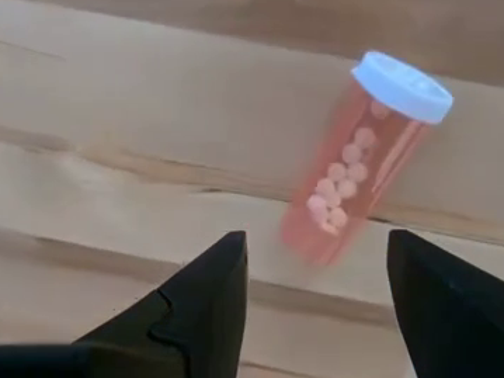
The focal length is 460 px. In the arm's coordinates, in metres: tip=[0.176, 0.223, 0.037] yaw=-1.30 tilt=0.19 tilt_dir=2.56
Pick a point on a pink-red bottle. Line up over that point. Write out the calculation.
Pink-red bottle: pixel (364, 156)
Spot straight below the gripper: (334, 161)
Gap right in the image: about 0.009 m
Gap up in the image: about 0.002 m
Image right, in the arm's axes = (cos(yaw), sin(yaw)) = (cos(-1.30), sin(-1.30)) = (0.267, -0.964)
Image up, in the arm's axes = (-sin(yaw), cos(yaw)) = (0.964, 0.267)
Move = gap right * image right + gap up * image up = 0.009 * (0.267, -0.964) + 0.002 * (0.964, 0.267) = (0.004, -0.008) m
New position = tip + move = (0.176, 0.223) + (0.004, -0.008) = (0.180, 0.215) m
Length of the move = sqrt(0.004^2 + (-0.008)^2) = 0.009 m
Lined up to begin with (within 0.02 m)? 0.009 < 0.02, so yes
